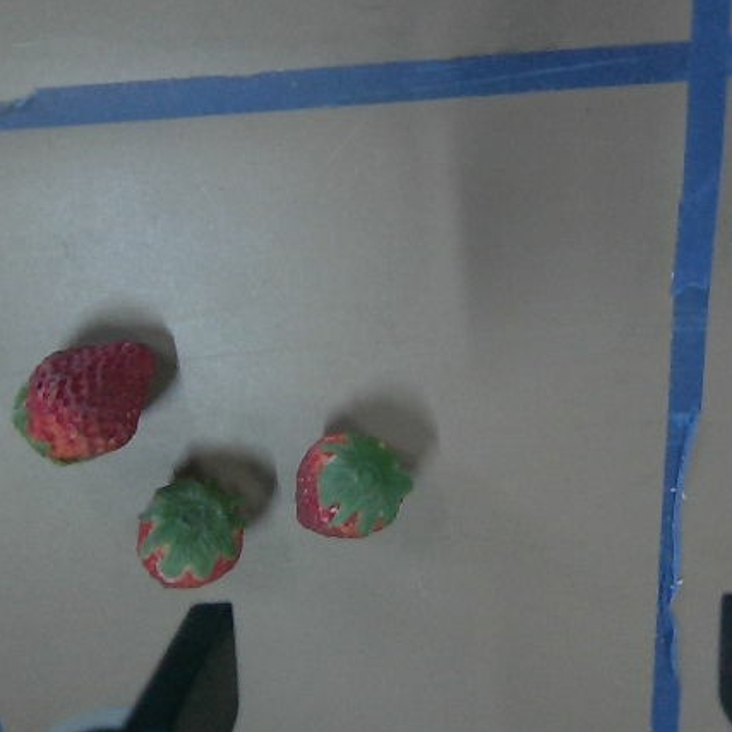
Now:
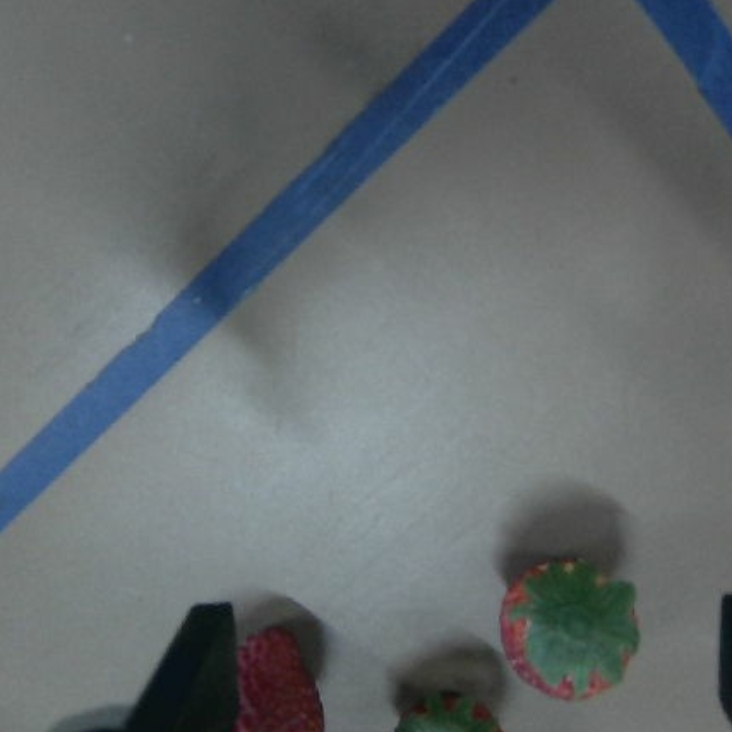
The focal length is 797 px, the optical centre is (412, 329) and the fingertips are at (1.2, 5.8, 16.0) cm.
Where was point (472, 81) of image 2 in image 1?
[565, 91]
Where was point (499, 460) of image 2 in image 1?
[388, 345]
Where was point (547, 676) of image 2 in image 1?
[323, 497]
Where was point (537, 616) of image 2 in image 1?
[345, 455]
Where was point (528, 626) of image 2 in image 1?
[333, 458]
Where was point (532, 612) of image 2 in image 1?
[341, 451]
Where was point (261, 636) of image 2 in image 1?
[136, 344]
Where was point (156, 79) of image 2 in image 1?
out of view
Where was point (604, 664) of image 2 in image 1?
[365, 514]
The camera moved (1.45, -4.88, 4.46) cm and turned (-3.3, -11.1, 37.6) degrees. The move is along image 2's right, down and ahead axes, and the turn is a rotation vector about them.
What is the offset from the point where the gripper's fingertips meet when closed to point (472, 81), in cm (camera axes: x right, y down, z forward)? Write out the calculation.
Same point in image 1: (565, 91)
Lens distortion: small
Corrected for the turn = (565, 91) rotated by (3.3, 11.1, -37.6) degrees = (519, -64)
Disparity in y = -64 - 81 = -145 px
Pixels from centre = -64 - 329 = -393 px
Depth = (focal length · move down - pixels from centre · move ahead) / disparity = (797 · (-4.88) - (-393) · 4.46) / (-145) = (-3889.36 - (-1752.78)) / (-145) = -2136.58 / (-145) = 14.7 cm
Right of the camera = (x - centre x) · depth / focal length = (472 - 412) · 14.7 / 797 = 1.1 cm
Down from the camera = (y - centre y) · depth / focal length = (81 - 329) · 14.7 / 797 = -4.6 cm
Offset = (right, down, depth) - fingertips = (1.1, -4.6, 14.7) - (1.2, 5.8, 16.0) = (-0.1, -10.4, -1.3) cm
Between the fingers? no
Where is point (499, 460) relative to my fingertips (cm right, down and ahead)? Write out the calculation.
Same point in image 1: (388, 345)
Lens distortion: small
Corrected for the turn = (388, 345) rotated by (3.3, 11.1, -37.6) degrees = (533, 264)
Disparity in y = 264 - 460 = -196 px
Pixels from centre = 264 - 329 = -65 px
Depth = (focal length · move down - pixels from centre · move ahead) / disparity = (797 · (-4.88) - (-65) · 4.46) / (-196) = (-3889.36 - (-289.9)) / (-196) = -3599.46 / (-196) = 18.4 cm
Right of the camera = (x - centre x) · depth / focal length = (499 - 412) · 18.4 / 797 = 2.0 cm
Down from the camera = (y - centre y) · depth / focal length = (460 - 329) · 18.4 / 797 = 3.0 cm
Offset = (right, down, depth) - fingertips = (2.0, 3.0, 18.4) - (1.2, 5.8, 16.0) = (0.8, -2.8, 2.4) cm
Between the fingers? no
